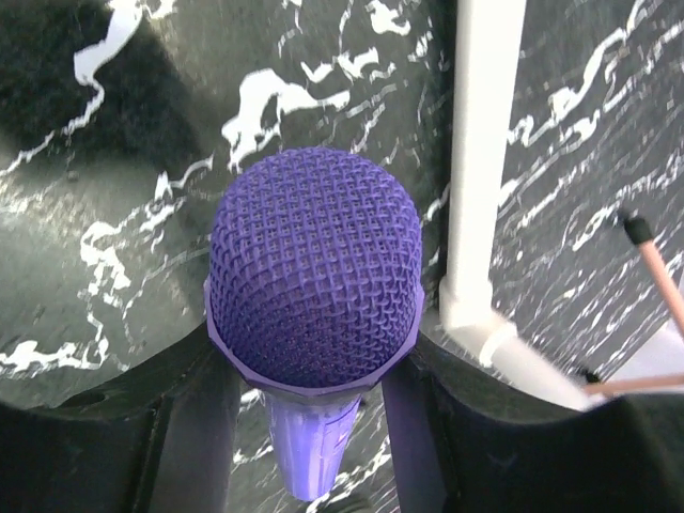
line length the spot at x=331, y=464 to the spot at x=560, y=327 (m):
0.435
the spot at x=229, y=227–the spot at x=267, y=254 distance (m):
0.011
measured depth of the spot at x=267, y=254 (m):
0.085
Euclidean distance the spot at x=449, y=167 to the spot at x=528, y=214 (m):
0.111
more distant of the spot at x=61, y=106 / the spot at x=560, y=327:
spot at x=560, y=327
